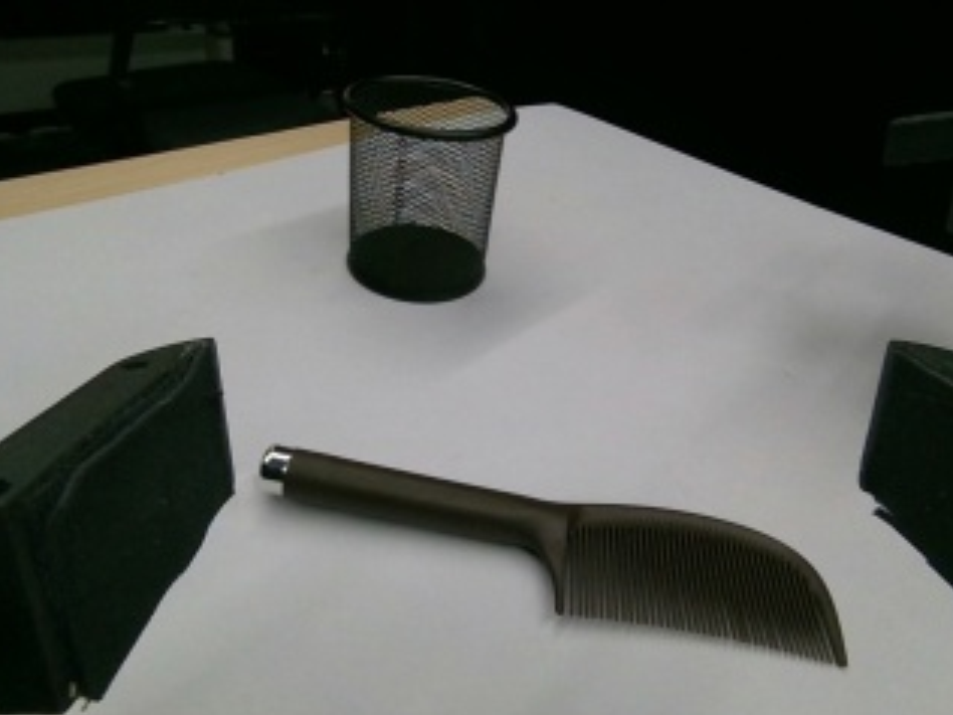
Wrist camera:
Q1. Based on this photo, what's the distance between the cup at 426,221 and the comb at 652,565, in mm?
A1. Around 202 mm

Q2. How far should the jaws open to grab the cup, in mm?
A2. Around 74 mm

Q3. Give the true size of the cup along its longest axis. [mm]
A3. Around 126 mm

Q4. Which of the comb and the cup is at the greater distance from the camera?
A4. The cup

